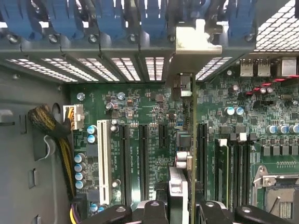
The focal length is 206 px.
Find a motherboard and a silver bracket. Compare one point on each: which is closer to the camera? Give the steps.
Motherboard: at (134, 103), depth ≈ 21.4 cm
Silver bracket: at (193, 42), depth ≈ 10.3 cm
Depths: 10.3 < 21.4
Closer to the camera: silver bracket
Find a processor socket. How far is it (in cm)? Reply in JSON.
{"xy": [283, 194], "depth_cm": 22.3}
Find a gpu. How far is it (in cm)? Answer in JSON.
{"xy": [180, 197], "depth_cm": 12.3}
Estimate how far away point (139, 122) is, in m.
0.215
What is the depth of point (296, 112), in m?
0.220
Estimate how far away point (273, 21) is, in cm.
12.1
